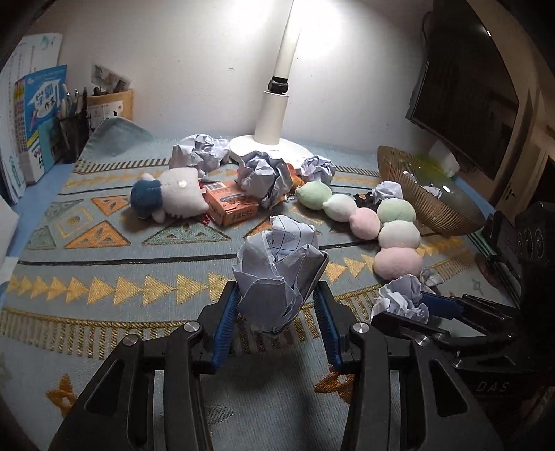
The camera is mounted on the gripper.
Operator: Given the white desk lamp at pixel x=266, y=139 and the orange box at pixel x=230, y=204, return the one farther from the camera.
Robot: white desk lamp
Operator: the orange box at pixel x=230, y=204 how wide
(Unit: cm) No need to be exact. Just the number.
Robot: 4
